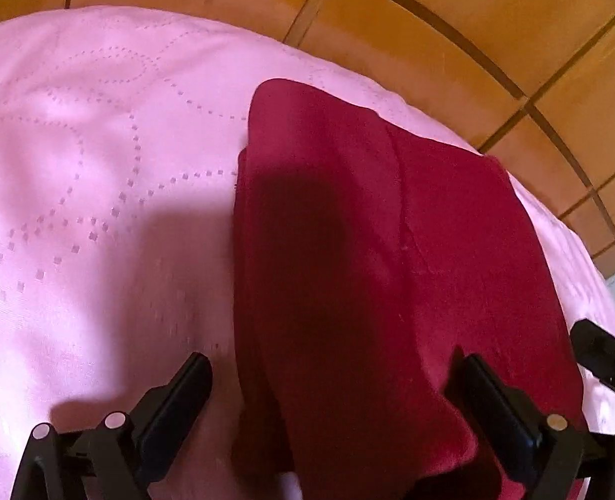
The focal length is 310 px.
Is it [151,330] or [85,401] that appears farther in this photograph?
[151,330]

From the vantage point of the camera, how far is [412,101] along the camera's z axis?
0.435m

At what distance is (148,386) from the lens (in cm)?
8.9

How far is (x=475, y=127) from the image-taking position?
0.459 metres

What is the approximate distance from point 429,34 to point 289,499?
0.513 metres

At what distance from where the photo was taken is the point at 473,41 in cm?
33.2

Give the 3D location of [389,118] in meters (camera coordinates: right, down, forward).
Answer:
(0.087, -0.147, 0.309)

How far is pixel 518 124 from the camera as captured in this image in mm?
435

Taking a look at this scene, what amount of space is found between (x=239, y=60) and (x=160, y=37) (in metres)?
0.085

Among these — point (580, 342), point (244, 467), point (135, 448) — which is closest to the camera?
point (135, 448)

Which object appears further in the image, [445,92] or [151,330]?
[445,92]

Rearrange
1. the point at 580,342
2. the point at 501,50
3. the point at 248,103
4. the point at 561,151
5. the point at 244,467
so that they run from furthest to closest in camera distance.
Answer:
the point at 561,151, the point at 501,50, the point at 248,103, the point at 580,342, the point at 244,467

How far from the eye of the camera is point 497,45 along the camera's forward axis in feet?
1.068

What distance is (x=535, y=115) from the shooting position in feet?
1.340

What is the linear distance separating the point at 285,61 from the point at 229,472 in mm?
334

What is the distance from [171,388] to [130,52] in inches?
10.37

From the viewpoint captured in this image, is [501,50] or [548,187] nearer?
[501,50]

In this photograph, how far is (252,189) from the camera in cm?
11.3

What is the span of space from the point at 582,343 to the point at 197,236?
22.5 cm

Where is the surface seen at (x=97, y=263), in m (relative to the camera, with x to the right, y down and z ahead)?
(-0.084, 0.004, 0.102)

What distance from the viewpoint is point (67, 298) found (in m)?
0.088

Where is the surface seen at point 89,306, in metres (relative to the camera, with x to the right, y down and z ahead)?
(-0.082, 0.019, 0.092)

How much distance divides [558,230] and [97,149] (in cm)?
69.0
